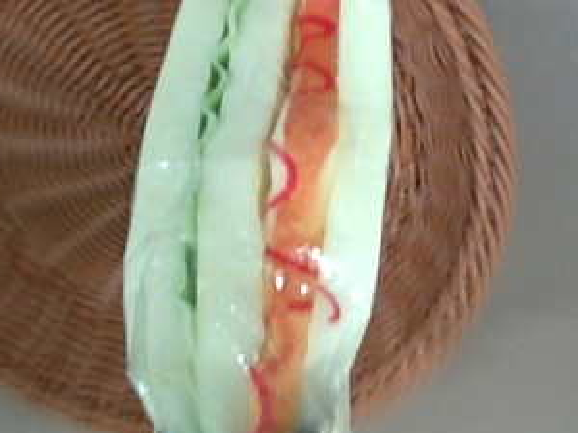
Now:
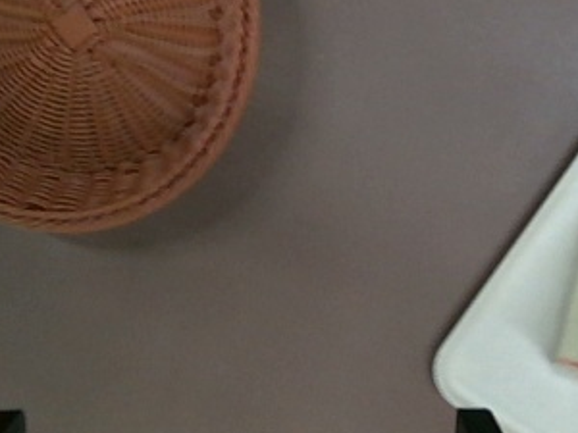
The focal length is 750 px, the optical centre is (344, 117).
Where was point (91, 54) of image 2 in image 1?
hidden
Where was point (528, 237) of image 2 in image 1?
out of view
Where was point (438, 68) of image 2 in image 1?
out of view
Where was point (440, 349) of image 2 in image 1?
out of view
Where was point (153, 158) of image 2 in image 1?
hidden
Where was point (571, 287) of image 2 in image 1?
out of view
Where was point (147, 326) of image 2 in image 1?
out of view
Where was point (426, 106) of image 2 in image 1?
out of view
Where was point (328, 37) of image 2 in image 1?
out of view
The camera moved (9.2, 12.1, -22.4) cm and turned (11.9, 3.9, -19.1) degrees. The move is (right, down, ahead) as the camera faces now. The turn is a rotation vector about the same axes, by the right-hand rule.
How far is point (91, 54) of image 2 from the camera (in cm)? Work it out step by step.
In image 1: hidden, so can't triangulate
Estimated depth ≈ 56.1 cm
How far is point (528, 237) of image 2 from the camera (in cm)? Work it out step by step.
In image 1: out of view, so can't triangulate
Estimated depth ≈ 56.1 cm
